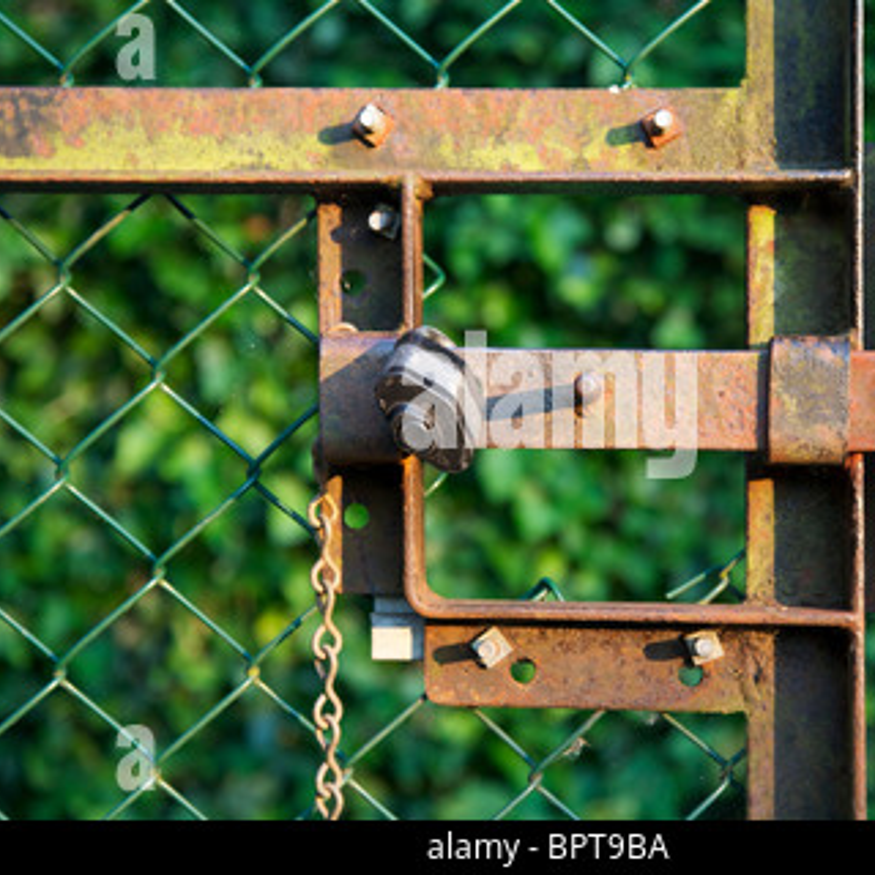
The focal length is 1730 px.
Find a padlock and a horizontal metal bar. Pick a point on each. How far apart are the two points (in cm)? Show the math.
Padlock: at (430, 400), depth ≈ 60.5 cm
Horizontal metal bar: at (671, 397), depth ≈ 63.3 cm
Gap in the image plane ≈ 8.6 cm
Depth gap = 63.3 − 60.5 = 2.8 cm
Straight-line distance = √(gap in the image plane² + depth gap²) = √(8.6² + 2.8²) = 9.0 cm
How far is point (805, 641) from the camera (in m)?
0.648
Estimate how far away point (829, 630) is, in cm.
64.4
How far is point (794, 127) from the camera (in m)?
0.648
